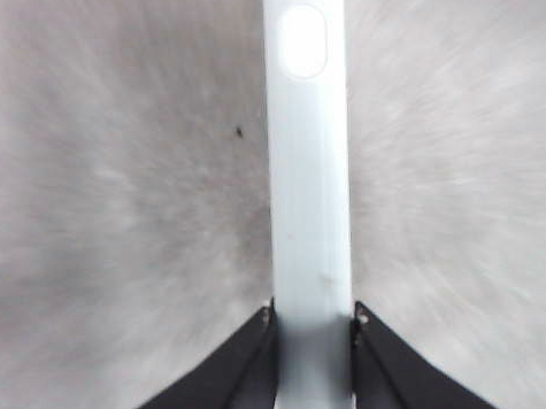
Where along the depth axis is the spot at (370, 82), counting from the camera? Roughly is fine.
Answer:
221mm
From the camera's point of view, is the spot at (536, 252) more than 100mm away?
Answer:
yes
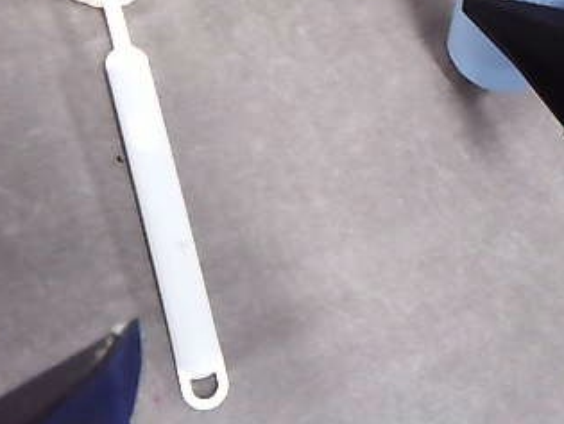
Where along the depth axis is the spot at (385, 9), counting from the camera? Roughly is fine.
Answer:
459mm
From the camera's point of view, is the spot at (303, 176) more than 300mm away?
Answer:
yes
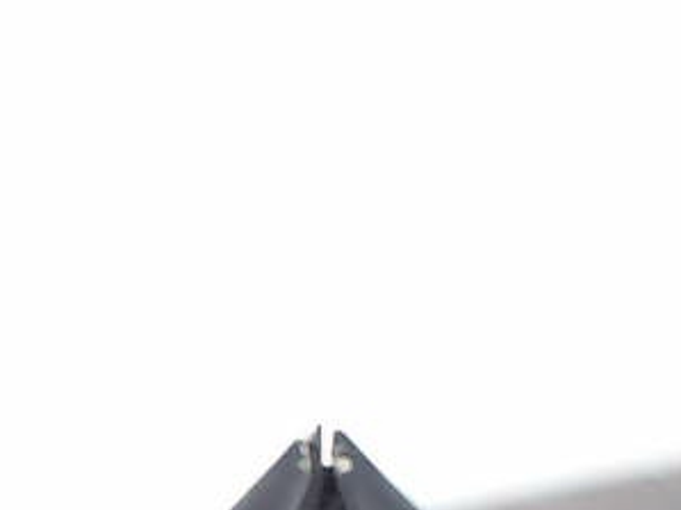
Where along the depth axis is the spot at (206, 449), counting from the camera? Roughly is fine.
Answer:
813mm
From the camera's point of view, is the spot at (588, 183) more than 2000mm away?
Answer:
no
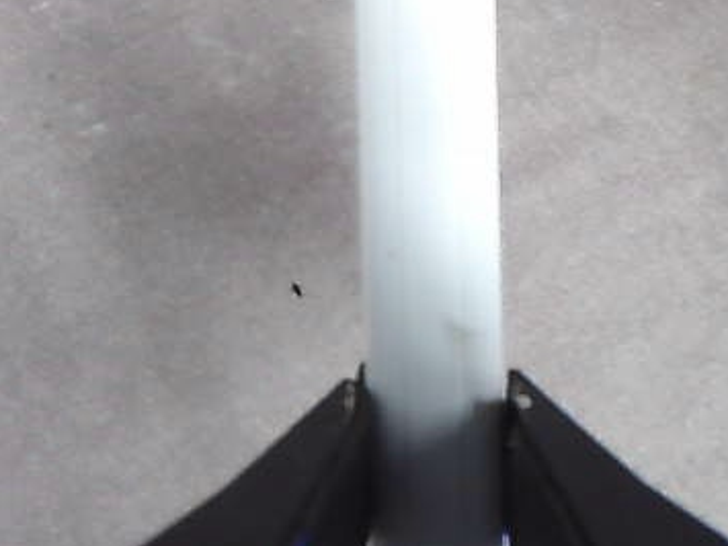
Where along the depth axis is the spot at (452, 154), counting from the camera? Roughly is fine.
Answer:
114mm
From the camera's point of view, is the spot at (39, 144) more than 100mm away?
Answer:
yes
